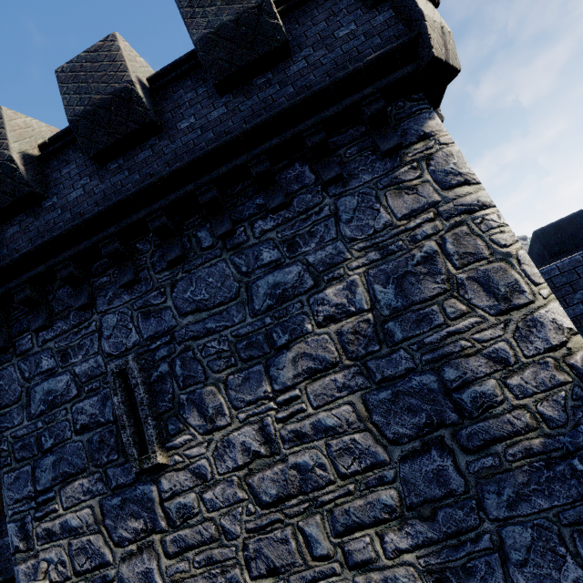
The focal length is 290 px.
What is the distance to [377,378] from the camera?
13.8ft

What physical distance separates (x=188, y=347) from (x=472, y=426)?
436 cm

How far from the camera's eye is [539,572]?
138 inches

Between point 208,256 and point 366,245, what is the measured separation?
269 centimetres

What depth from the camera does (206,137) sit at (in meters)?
4.90

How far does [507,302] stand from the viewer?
4.01 m

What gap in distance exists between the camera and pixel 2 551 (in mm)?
8203

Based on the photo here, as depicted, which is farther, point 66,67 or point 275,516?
point 66,67

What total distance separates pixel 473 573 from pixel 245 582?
9.99 ft

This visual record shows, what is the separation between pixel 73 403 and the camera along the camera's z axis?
5227 millimetres

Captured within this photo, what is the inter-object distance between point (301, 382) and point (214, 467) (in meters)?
1.91

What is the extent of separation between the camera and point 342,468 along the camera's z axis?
4.13m

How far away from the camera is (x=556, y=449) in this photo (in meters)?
3.65

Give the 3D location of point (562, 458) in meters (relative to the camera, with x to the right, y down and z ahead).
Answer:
(3.37, 2.08, 3.62)

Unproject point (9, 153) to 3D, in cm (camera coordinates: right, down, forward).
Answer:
(-493, -241, 510)

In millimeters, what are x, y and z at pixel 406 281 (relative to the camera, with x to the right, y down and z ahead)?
(1714, -156, 4336)

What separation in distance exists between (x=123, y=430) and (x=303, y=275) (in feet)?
12.9

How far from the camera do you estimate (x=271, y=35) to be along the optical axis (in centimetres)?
452

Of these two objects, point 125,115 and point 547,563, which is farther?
point 125,115

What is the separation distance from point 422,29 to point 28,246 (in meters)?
7.48
